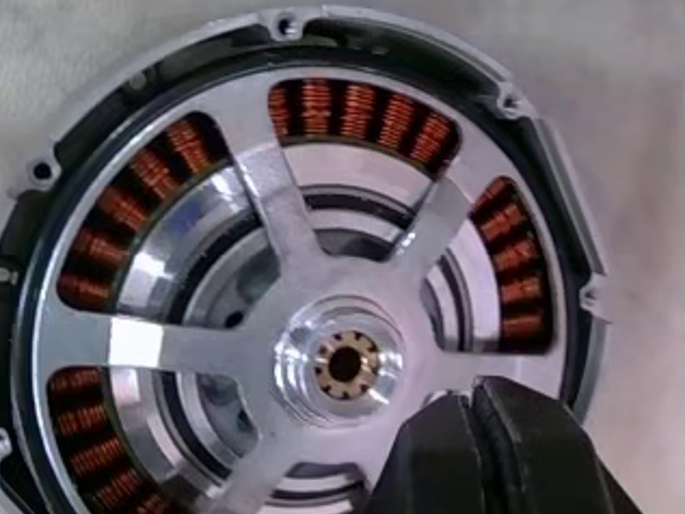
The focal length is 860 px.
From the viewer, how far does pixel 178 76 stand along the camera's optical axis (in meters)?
0.118

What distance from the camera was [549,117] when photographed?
0.514 ft

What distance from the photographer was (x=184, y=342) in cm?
11.5

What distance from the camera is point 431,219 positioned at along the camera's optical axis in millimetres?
122

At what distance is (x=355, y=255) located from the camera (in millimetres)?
123

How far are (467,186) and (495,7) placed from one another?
44mm

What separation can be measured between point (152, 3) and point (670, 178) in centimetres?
10.1

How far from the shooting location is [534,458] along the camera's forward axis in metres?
0.071

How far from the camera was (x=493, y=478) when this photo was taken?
0.075 m

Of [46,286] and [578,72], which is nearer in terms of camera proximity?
[46,286]

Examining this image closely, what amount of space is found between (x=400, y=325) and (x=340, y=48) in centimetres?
3.9

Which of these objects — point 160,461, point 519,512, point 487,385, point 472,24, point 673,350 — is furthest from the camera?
point 673,350

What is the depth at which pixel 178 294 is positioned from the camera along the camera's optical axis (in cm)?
11.9

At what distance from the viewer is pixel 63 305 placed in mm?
112

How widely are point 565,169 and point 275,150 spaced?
44mm

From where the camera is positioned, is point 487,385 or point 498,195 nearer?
point 487,385

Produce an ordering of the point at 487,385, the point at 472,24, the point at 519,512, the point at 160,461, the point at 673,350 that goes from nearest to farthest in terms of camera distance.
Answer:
the point at 519,512
the point at 487,385
the point at 160,461
the point at 472,24
the point at 673,350

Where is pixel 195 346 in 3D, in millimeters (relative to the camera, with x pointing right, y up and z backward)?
(-19, -12, -115)

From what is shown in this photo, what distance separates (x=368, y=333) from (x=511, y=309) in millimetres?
25

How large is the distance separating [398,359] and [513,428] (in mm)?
44

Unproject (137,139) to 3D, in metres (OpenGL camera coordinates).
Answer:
(-0.026, 0.015, -0.113)

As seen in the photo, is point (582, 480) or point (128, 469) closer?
point (582, 480)

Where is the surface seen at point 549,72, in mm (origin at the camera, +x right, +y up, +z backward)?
(37, 33, -156)
